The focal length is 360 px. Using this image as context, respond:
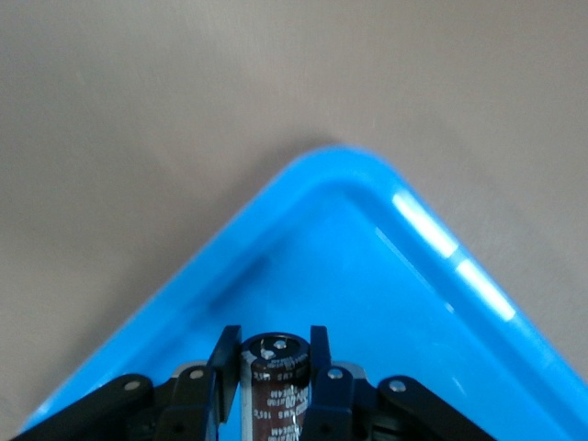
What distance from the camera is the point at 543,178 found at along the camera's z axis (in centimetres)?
18.8

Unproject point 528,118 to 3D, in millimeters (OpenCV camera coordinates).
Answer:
(120, -55, 183)

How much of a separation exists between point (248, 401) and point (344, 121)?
138mm

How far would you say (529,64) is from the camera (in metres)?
0.178

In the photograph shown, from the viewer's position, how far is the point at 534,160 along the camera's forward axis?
0.187 metres

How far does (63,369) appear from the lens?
0.216 metres

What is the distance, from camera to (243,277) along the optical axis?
7.61 inches

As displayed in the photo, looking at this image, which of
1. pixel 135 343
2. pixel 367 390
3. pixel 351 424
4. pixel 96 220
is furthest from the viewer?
pixel 96 220

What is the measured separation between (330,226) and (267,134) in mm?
59

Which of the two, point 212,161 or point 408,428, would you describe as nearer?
point 408,428

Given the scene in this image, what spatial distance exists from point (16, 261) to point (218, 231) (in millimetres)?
120

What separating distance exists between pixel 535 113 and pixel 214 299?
195 millimetres

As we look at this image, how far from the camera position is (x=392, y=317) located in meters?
0.199

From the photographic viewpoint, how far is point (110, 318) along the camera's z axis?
209 millimetres

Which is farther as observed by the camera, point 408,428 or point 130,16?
point 130,16

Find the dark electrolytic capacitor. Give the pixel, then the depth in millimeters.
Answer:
[277, 377], 129 millimeters

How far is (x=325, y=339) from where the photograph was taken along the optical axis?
0.148 m

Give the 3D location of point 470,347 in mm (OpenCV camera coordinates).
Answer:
(99, 70, 201)
